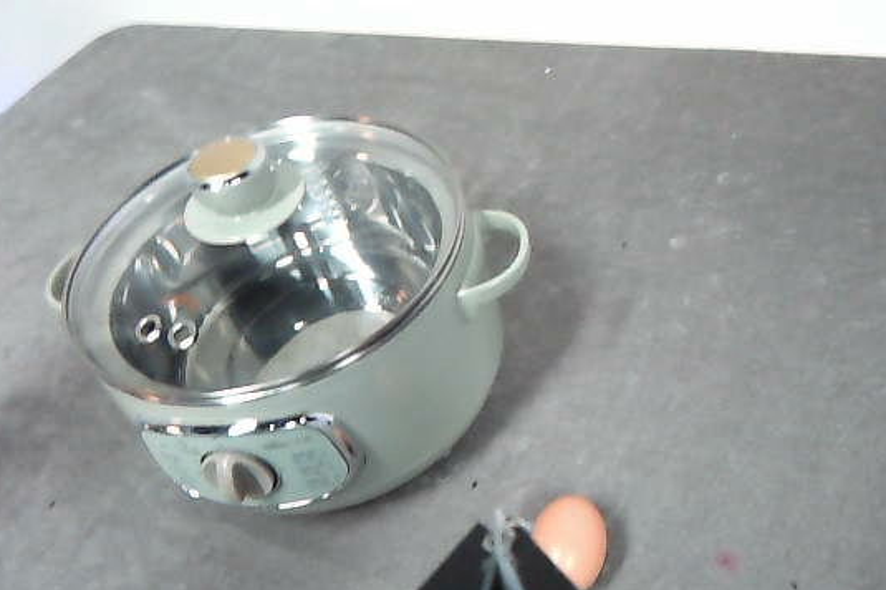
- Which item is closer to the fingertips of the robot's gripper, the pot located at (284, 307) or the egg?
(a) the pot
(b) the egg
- (b)
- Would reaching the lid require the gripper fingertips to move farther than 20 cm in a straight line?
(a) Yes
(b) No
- (a)
